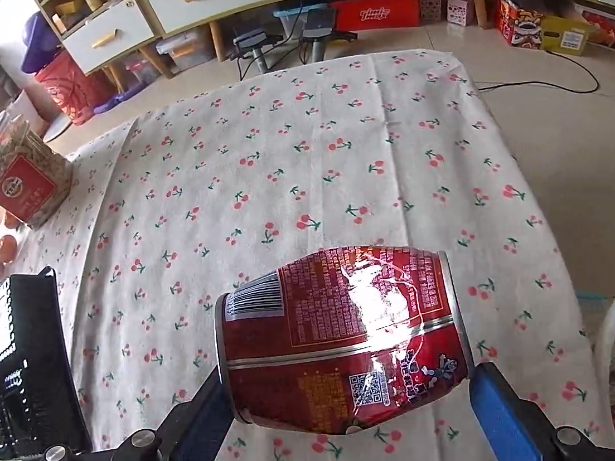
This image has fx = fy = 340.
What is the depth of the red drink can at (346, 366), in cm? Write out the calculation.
Real span ≈ 6.0 cm
Edge pixels: (316, 252), (363, 429)
Span in pixels = √((363 - 316)² + (429 - 252)²) = 183 px
Depth = focal length × real span / span in pixels = 340 × 6.0 / 183 = 11.1 cm
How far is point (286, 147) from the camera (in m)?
0.275
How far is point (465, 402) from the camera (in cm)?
18.1
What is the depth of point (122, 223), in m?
0.277
